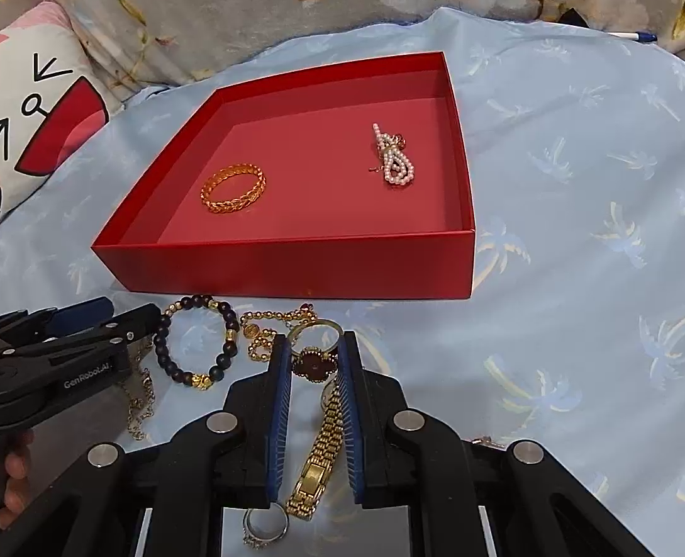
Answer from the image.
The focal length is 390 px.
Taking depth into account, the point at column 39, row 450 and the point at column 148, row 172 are 22.9 cm apart.
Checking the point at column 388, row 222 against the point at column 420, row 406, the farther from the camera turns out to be the point at column 388, row 222.
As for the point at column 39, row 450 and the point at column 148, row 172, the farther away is the point at column 148, row 172.
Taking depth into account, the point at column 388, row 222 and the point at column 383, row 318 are 7.4 cm apart.
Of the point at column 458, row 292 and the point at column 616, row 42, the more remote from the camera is the point at column 616, row 42.
